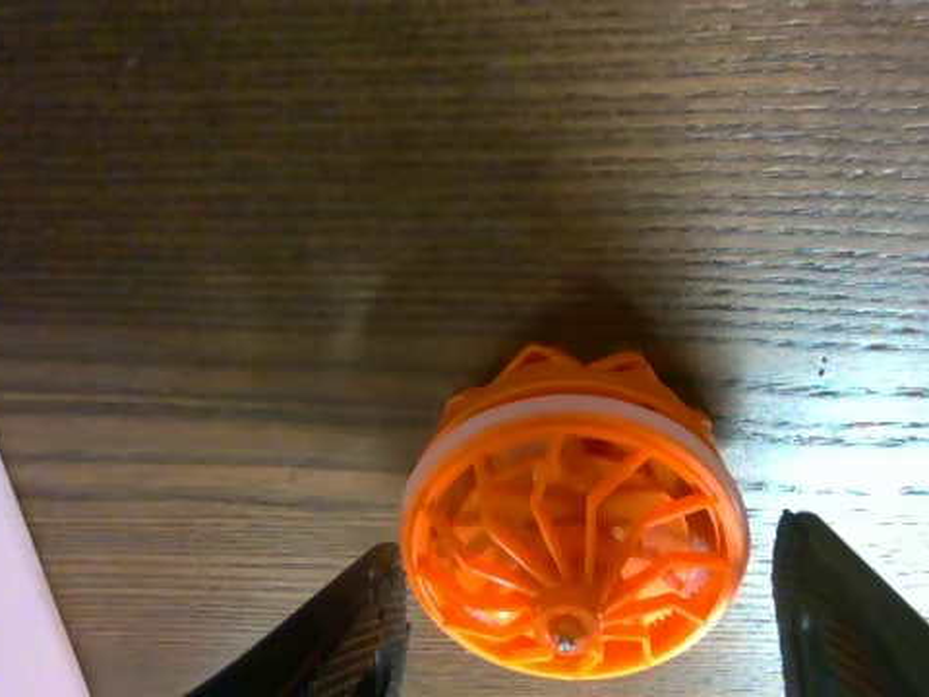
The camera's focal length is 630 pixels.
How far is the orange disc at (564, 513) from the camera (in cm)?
8.9
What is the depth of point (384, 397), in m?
0.11
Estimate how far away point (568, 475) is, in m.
0.09
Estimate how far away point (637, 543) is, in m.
0.08
